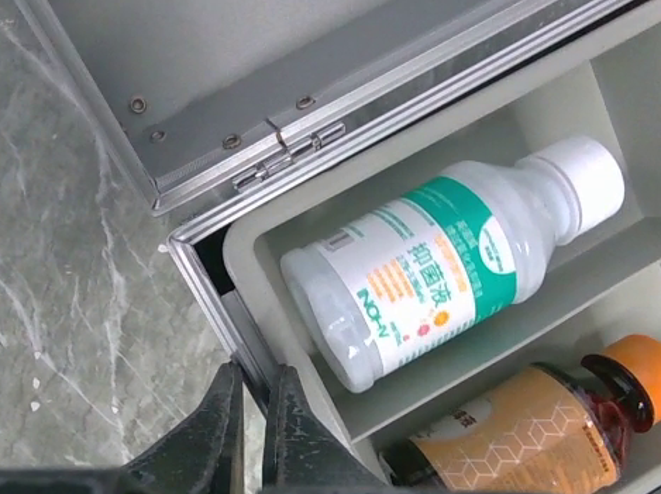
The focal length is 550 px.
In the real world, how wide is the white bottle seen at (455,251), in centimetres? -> 4.1 cm
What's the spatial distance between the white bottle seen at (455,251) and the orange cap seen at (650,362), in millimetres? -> 90 mm
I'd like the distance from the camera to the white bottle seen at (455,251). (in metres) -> 0.144 m
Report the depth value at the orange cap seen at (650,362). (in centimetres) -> 18.0 cm
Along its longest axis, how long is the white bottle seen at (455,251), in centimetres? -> 9.9 cm
